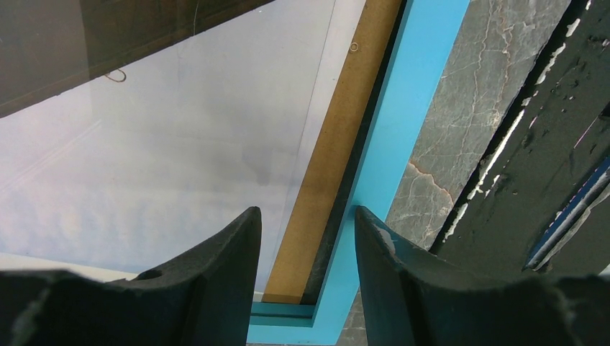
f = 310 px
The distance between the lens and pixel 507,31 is 5 inches.
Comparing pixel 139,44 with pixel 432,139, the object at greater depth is pixel 432,139.
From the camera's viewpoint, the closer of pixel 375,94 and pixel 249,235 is pixel 249,235.
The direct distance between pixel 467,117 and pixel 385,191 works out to 2 inches.
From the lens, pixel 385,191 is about 6 inches away.
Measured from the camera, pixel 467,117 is 6 inches away.
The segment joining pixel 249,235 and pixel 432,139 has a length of 4 inches.
